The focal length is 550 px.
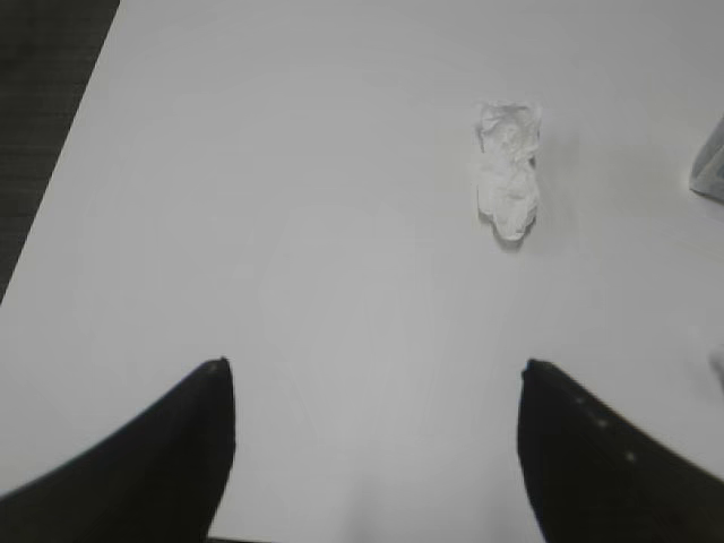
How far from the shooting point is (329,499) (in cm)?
30.7

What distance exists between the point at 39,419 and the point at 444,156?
31.1cm

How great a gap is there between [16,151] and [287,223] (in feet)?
4.236

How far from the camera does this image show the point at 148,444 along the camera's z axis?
0.084 m

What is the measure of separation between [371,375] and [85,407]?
0.175m

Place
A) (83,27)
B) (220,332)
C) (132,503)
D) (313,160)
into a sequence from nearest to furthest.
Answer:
1. (132,503)
2. (220,332)
3. (313,160)
4. (83,27)

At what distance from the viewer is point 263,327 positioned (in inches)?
13.89

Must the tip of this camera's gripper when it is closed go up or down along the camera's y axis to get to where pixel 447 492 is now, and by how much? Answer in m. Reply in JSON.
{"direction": "down", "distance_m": 0.097}

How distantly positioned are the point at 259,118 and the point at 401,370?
0.727ft

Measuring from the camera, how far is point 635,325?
0.336 meters

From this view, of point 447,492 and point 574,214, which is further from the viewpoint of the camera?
point 574,214

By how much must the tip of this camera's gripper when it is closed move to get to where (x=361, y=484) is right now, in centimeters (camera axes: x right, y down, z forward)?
(-0.5, 9.5, 18.9)

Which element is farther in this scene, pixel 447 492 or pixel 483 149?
pixel 483 149

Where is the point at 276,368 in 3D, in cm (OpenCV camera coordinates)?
(-5.5, 6.9, 34.1)

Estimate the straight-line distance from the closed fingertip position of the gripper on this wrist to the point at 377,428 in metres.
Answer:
0.212

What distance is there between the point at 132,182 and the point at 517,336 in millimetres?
290

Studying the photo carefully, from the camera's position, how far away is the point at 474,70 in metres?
0.429

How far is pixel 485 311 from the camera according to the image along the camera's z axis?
1.134 ft

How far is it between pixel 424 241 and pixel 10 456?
283 mm

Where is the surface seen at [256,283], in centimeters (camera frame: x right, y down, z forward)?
(-7.2, 1.8, 36.6)

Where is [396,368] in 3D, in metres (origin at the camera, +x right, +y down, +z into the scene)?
(0.019, 0.068, 0.335)

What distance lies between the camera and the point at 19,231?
127.1 cm

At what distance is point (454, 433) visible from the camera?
0.317 metres

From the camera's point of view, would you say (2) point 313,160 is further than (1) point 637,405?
Yes

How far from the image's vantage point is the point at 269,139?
416 millimetres

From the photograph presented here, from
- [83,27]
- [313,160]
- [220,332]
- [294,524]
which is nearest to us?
[294,524]

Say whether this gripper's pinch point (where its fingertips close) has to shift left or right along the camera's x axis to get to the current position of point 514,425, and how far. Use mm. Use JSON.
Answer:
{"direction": "right", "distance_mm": 82}
